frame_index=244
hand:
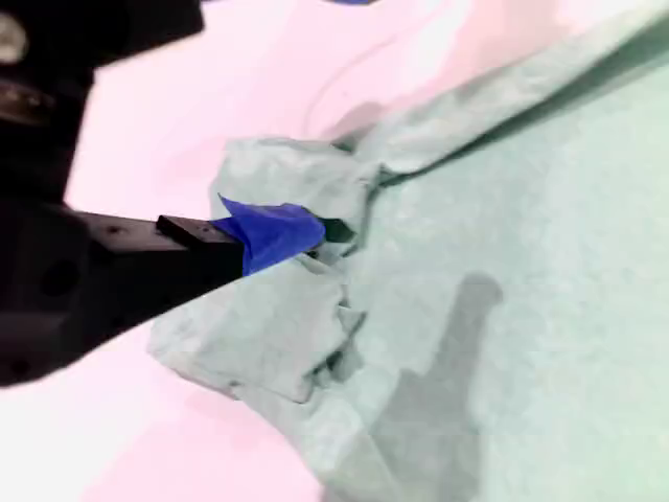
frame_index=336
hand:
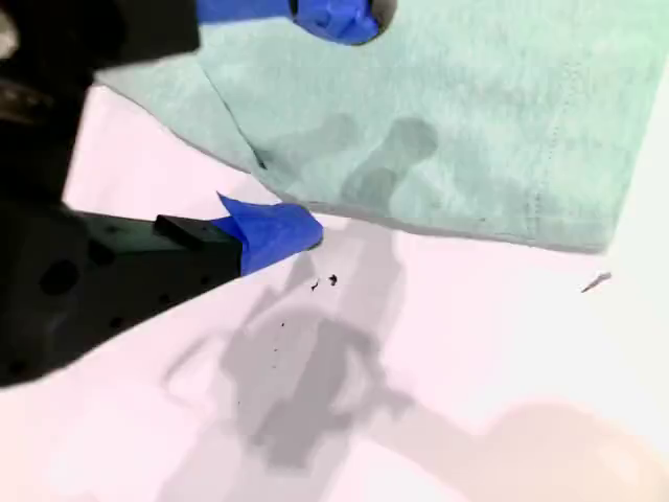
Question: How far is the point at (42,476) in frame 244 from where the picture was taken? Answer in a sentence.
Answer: Looking through the camera, the point at (42,476) in frame 244 is about 11.0 inches away.

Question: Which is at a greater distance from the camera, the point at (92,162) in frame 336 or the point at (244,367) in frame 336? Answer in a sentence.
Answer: Given the point at (92,162) in frame 336 and the point at (244,367) in frame 336, the farther one from the lens is the point at (92,162) in frame 336.

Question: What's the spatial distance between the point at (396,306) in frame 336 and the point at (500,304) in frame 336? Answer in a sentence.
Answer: From the point at (396,306) in frame 336 to the point at (500,304) in frame 336 it is 1.3 inches.

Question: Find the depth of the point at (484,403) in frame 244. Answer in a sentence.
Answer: The point at (484,403) in frame 244 is at a depth of 5.5 inches.

